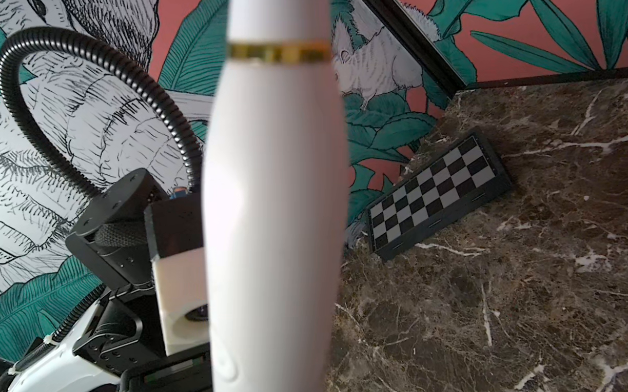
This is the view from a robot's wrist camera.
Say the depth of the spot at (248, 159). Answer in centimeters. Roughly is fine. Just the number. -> 5
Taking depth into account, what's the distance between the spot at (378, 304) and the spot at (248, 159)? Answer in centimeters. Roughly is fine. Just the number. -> 63
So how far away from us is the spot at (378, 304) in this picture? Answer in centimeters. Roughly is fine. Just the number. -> 64
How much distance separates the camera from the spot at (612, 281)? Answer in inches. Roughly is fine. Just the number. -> 16
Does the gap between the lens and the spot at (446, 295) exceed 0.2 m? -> yep
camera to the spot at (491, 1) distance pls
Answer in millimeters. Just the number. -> 614
